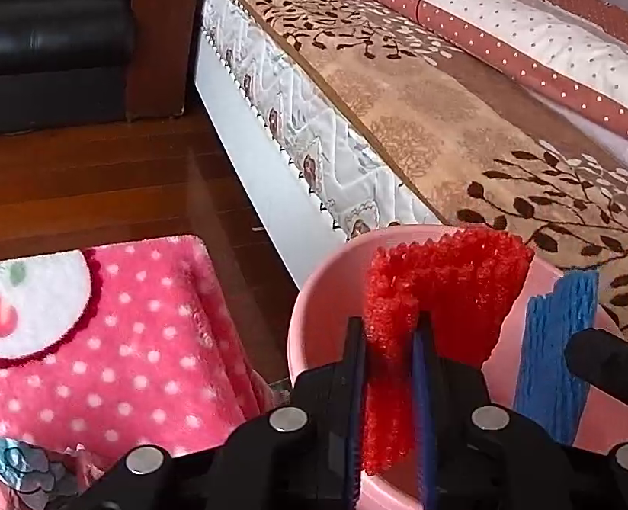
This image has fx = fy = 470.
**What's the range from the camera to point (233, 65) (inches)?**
The depth is 37.6 inches.

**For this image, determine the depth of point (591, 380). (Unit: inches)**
5.8 inches or so.

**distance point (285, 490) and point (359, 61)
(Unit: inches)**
About 24.7 inches.

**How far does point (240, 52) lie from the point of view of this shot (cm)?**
About 91.0 centimetres.

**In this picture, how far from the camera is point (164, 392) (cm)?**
It's roughly 22.7 centimetres from the lens.

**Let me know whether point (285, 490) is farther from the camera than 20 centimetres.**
no

